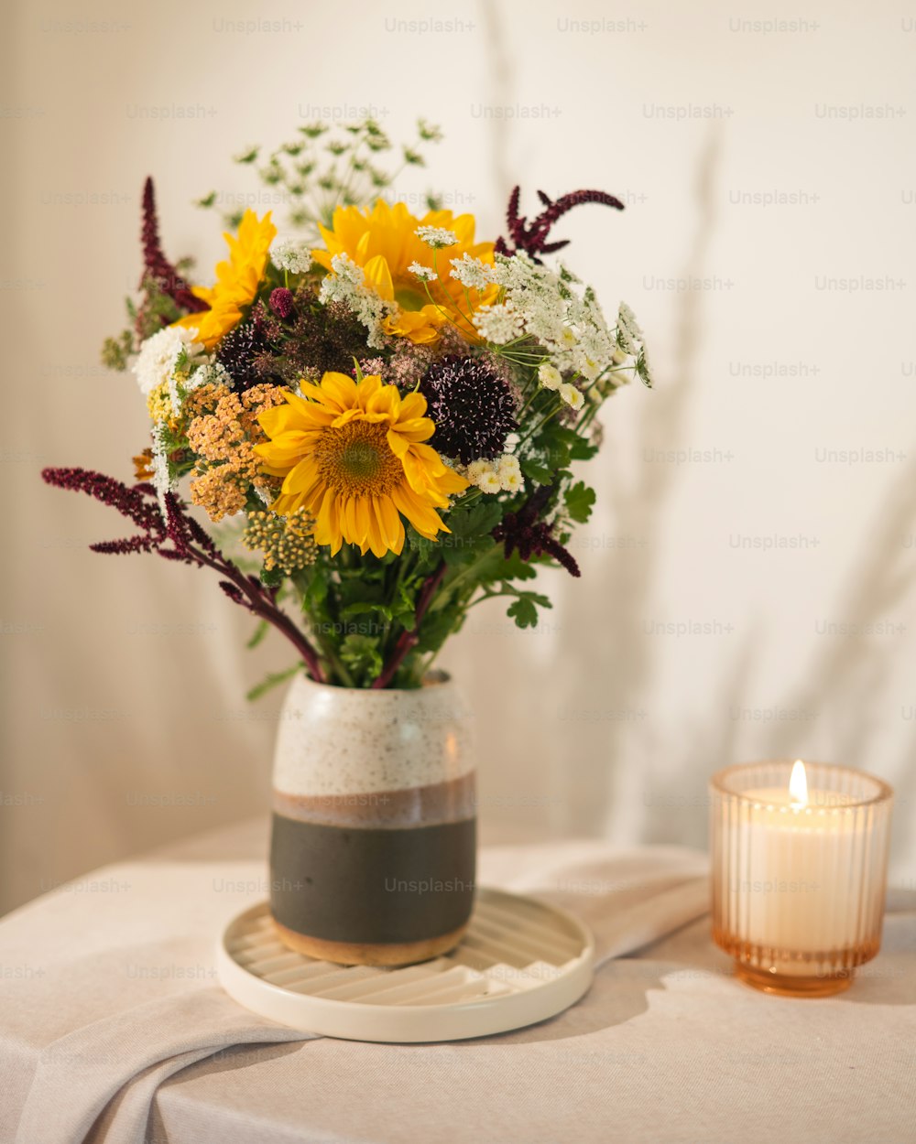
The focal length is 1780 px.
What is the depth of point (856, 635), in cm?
115.5
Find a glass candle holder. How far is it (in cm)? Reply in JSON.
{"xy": [800, 872], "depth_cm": 95.9}
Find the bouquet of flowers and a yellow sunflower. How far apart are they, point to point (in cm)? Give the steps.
Bouquet of flowers: pixel (365, 410), depth ≈ 84.8 cm
Yellow sunflower: pixel (356, 462), depth ≈ 85.6 cm
Difference across the image ≈ 2.5 cm
Depth difference = 85.6 - 84.8 = 0.8 cm
Distance = sqrt(difference across the image^2 + depth difference^2) = sqrt(2.5^2 + 0.8^2) = 2.6 cm
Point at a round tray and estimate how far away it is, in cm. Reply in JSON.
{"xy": [426, 994], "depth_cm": 93.4}
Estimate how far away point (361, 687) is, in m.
0.983
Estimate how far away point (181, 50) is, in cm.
130.1
